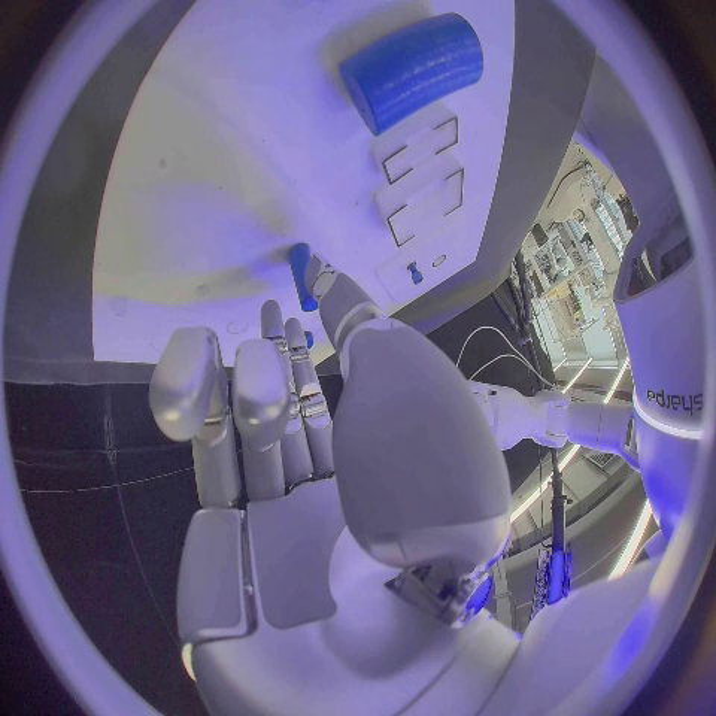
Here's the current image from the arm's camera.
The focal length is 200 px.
Can you estimate how far the small peg at (302, 275) is from the board at (225, 196), in millimeters?
=> I get 64 mm.
Find the depth of the spot at (367, 181). (Unit: millimeters)
=> 121 mm or so.
distance from the spot at (367, 181) to the spot at (521, 481), in millimeters?
=> My estimate is 1494 mm.
